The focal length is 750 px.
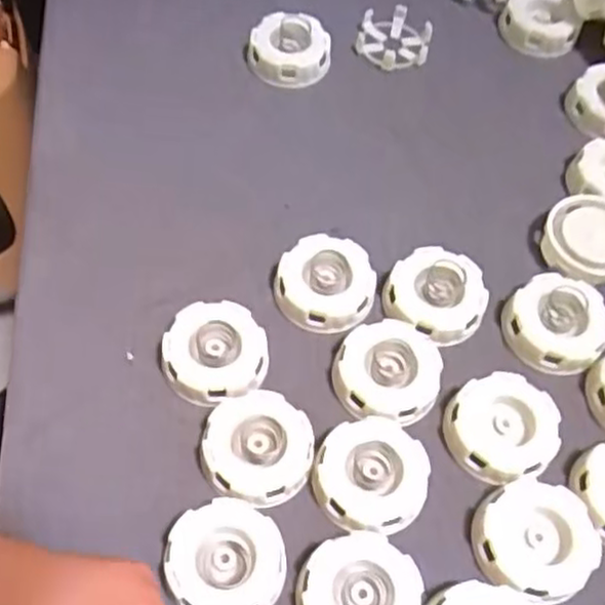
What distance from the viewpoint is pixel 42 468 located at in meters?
0.422

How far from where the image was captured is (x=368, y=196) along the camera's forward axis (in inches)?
20.23

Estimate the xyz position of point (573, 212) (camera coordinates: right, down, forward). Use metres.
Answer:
(0.183, -0.060, 0.520)

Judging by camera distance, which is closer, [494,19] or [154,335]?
[154,335]

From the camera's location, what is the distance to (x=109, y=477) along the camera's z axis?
42.1 centimetres

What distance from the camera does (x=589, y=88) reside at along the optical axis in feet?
1.893

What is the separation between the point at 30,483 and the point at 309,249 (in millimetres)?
219

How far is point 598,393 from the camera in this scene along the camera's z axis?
17.91 inches

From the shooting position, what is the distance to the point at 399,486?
1.332 ft

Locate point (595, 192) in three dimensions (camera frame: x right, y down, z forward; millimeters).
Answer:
(201, -75, 532)

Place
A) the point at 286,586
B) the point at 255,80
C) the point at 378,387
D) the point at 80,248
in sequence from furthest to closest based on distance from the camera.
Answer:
the point at 255,80
the point at 80,248
the point at 378,387
the point at 286,586

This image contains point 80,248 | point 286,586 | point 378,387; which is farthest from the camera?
point 80,248

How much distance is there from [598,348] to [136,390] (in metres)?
0.282

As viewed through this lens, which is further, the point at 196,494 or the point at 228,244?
the point at 228,244

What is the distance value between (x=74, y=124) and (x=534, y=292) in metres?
0.345

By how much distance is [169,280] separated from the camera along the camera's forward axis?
48.9 centimetres

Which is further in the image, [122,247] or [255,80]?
[255,80]

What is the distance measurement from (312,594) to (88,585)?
14.4cm

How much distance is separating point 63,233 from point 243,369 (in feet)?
0.547

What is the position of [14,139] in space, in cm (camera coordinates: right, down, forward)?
(-33.3, -18.8, 86.3)

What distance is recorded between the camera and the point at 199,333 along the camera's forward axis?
44.3cm

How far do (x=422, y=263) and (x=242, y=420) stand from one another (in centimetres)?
15.9

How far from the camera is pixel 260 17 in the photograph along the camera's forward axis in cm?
60.3
